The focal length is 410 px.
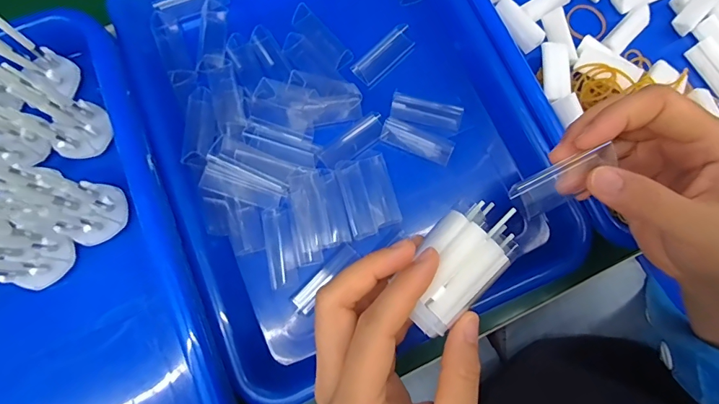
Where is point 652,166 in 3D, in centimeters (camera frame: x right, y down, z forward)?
(16.2, -2.0, 20.9)

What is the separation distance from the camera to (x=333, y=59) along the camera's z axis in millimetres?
324

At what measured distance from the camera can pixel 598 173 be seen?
0.607 ft

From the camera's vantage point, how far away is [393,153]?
302 millimetres

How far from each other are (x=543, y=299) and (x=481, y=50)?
0.613 feet

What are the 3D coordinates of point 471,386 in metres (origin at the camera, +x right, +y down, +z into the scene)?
(0.053, 0.085, 0.188)

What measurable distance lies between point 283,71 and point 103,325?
209mm

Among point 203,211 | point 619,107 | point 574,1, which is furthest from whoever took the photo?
point 574,1

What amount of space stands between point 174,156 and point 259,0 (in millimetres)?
151

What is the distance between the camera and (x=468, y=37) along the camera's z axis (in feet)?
0.978

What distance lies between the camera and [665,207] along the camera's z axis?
0.172 meters

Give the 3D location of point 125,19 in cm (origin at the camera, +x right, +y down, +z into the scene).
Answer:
(-17.1, -13.5, 31.9)

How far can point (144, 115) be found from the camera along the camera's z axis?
29.5 centimetres

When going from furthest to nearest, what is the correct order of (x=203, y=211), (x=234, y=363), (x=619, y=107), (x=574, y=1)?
(x=574, y=1)
(x=203, y=211)
(x=234, y=363)
(x=619, y=107)

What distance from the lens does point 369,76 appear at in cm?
32.1

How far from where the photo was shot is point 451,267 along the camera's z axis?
0.196 meters

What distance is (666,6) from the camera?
31.0 cm

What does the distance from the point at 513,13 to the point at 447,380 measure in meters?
0.271

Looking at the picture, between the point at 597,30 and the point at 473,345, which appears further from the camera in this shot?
the point at 597,30

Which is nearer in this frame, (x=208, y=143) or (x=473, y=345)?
(x=473, y=345)

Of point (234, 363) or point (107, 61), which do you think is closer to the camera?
point (234, 363)

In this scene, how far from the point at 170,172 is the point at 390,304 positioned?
0.187 metres

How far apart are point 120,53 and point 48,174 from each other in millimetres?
95
